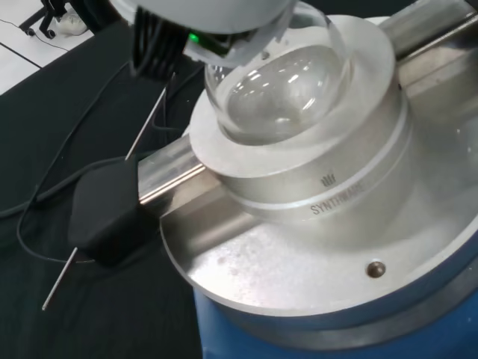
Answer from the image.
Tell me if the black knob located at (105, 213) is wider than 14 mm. yes
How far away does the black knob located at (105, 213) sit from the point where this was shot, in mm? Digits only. 175
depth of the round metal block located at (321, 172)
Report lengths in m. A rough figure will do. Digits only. 0.14
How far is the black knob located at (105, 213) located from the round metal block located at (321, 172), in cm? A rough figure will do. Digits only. 8
